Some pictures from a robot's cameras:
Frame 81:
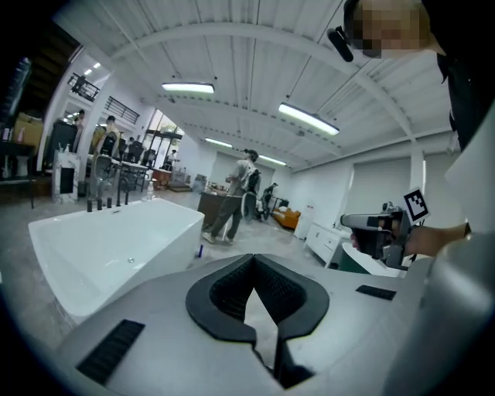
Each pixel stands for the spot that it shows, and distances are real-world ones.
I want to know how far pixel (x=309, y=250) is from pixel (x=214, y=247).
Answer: 2.43 metres
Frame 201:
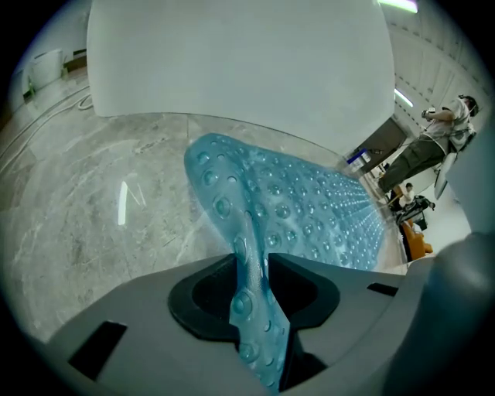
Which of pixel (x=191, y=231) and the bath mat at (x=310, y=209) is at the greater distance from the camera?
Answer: the bath mat at (x=310, y=209)
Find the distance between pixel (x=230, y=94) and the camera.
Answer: 0.21 metres
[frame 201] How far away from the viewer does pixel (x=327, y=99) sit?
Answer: 0.28 metres
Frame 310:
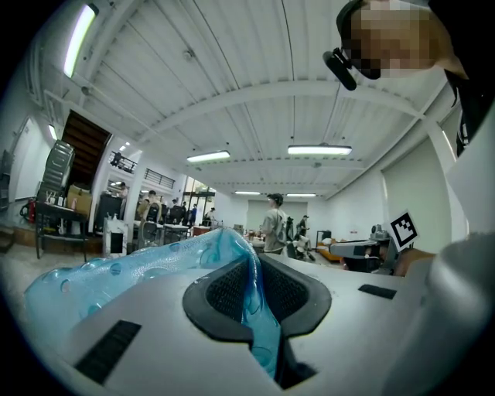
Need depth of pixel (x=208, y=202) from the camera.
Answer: 5.22 metres
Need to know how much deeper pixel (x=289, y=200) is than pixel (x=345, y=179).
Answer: 1.72 metres
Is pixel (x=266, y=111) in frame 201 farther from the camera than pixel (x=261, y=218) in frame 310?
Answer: no
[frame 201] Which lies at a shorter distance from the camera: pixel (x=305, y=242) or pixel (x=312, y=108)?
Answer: pixel (x=305, y=242)
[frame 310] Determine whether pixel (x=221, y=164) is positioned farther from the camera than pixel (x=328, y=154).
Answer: yes
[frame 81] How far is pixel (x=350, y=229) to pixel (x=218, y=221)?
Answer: 2.92 metres
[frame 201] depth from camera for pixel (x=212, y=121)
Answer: 0.23 metres
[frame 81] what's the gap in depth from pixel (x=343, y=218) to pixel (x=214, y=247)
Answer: 1.53 metres
